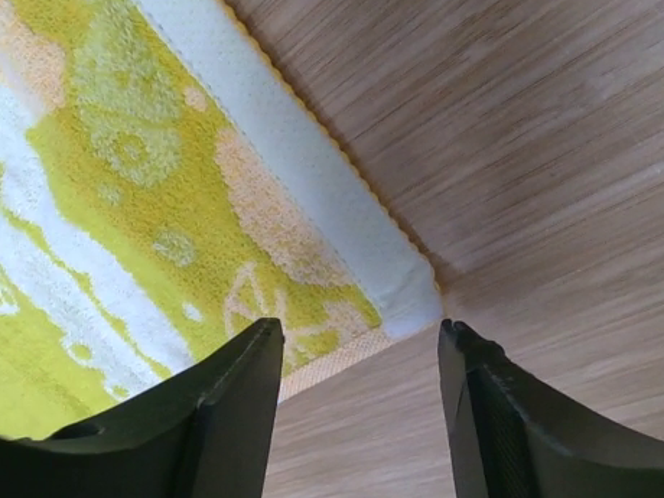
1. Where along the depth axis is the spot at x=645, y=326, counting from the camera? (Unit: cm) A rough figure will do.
About 14 cm.
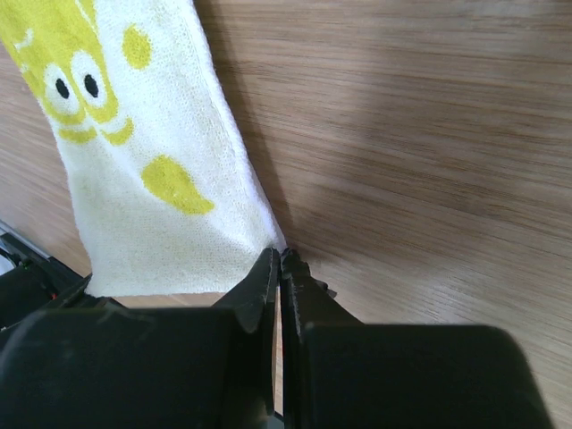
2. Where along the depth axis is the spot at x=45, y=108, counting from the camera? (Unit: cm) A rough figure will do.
About 18 cm.
